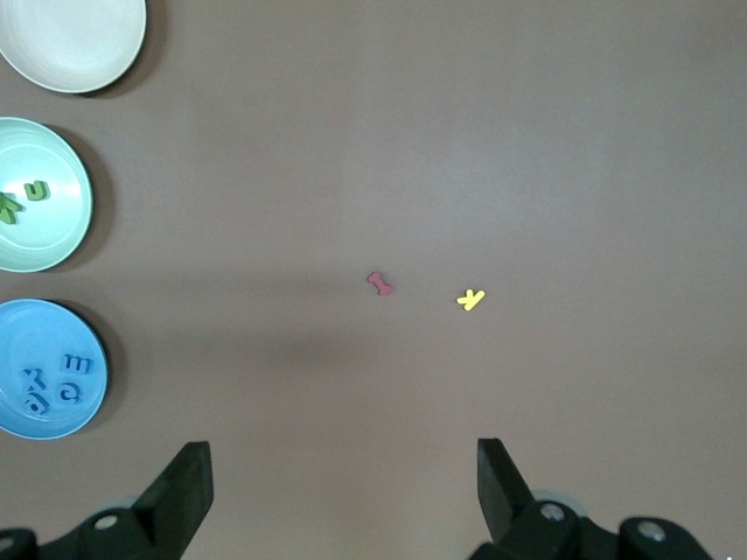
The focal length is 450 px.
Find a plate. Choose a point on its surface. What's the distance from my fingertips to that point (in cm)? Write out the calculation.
Where the fingertips would meet: at (346, 446), depth ≈ 16.4 cm
Plate: at (44, 186), depth ≈ 59.5 cm
Ahead = object depth - fingertip depth = 59.5 - 16.4 = 43.1 cm
Right of the fingertips ≈ -43.1 cm
Down from the fingertips ≈ -18.7 cm
Distance = √(ahead² + right² + down²) = √(43.1² + (-43.1)² + (-18.7)²) = 63.8 cm
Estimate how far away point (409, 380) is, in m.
0.63
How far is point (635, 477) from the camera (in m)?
0.64
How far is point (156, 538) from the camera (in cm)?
11.2
